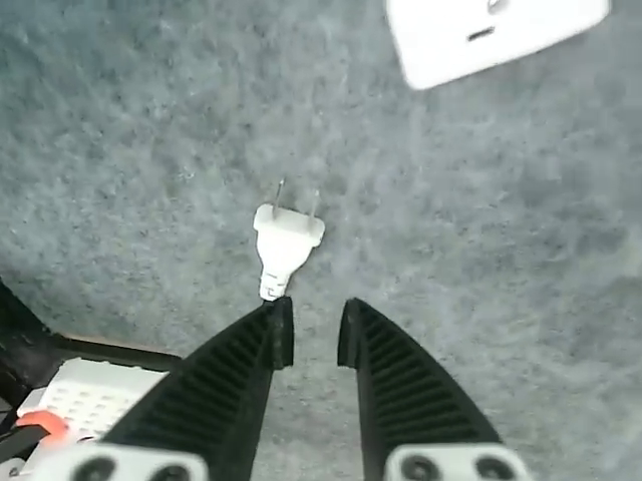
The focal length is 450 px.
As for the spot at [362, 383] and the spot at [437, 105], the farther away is the spot at [437, 105].
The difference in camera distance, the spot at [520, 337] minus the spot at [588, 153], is 0.043 m.
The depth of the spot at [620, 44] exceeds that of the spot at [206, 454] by 0.046 m.
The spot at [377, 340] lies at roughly 0.111 m from the camera.
